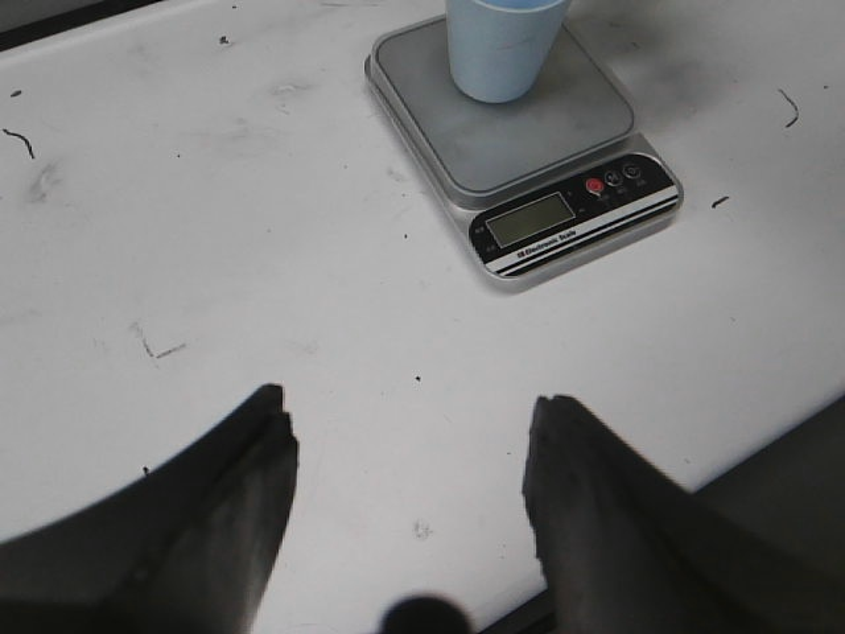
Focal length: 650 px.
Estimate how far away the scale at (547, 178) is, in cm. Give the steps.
Actual span ~ 14.4 cm
Edge pixels: (433, 186), (611, 77)
Span in the image = sqrt((611 - 433)**2 + (186 - 77)**2) = 209 px
Depth = focal length * actual span / span in the image = 650 * 14.4 / 209 = 44.8 cm
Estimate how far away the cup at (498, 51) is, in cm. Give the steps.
Actual span ~ 5.9 cm
Edge pixels: (449, 51), (548, 51)
Span in the image = 548 - 449 = 99 px
Depth = focal length * actual span / span in the image = 650 * 5.9 / 99 = 38.7 cm
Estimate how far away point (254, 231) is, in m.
0.41
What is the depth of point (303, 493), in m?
0.34
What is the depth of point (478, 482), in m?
0.35
